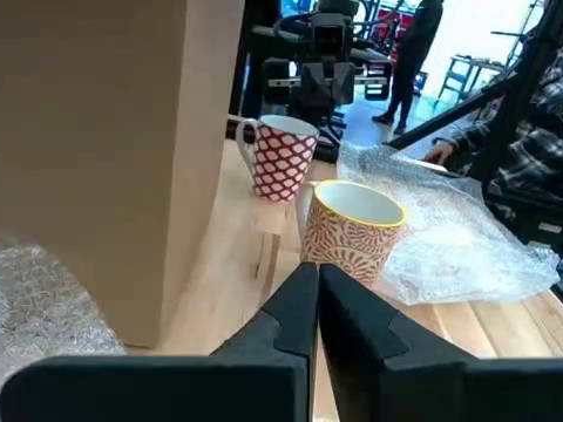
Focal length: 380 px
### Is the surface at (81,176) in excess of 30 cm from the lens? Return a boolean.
false

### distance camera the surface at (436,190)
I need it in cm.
The camera is 72.2 cm from the surface at (436,190).

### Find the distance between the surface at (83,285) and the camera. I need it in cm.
The surface at (83,285) sits about 23.7 cm away.

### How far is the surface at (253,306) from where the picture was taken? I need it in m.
Close to 0.327 m.

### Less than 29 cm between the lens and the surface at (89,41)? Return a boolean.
true

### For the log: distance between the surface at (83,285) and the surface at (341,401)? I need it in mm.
207 mm or so.

